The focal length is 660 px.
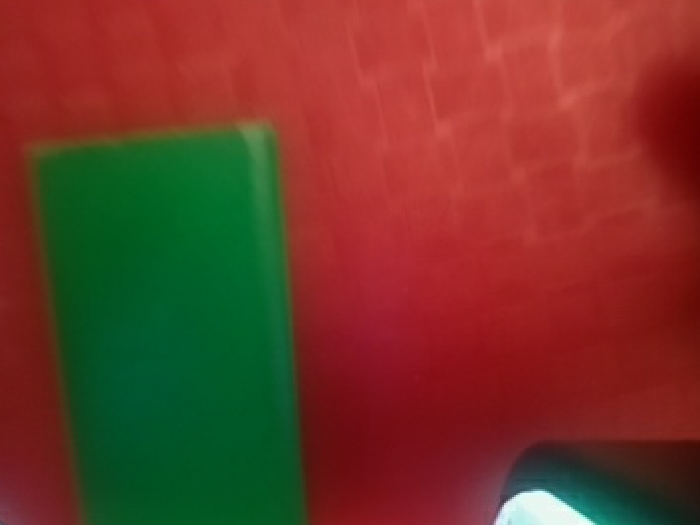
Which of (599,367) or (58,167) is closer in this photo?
(58,167)

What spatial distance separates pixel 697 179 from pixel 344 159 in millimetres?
52

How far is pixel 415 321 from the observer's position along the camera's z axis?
10.1 centimetres

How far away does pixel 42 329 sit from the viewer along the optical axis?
9.5 centimetres

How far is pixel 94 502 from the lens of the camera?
0.089 metres

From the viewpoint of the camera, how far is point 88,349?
86 millimetres

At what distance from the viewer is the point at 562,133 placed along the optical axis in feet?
0.327

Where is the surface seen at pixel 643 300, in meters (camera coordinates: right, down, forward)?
(0.044, 0.006, 0.105)

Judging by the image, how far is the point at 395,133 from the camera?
0.317ft

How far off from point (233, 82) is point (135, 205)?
2.3cm

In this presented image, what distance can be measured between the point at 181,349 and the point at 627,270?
6.7cm

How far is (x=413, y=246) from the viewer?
100mm

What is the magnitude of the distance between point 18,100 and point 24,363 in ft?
0.134

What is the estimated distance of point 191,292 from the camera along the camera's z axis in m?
0.087

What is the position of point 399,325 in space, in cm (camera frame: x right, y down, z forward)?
(0.8, 1.0, 10.1)

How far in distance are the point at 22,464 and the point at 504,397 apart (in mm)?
77

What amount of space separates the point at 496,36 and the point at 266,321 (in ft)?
0.169

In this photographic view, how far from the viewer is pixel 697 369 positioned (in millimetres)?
108

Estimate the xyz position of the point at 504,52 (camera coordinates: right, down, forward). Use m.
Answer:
(0.022, -0.030, 0.097)
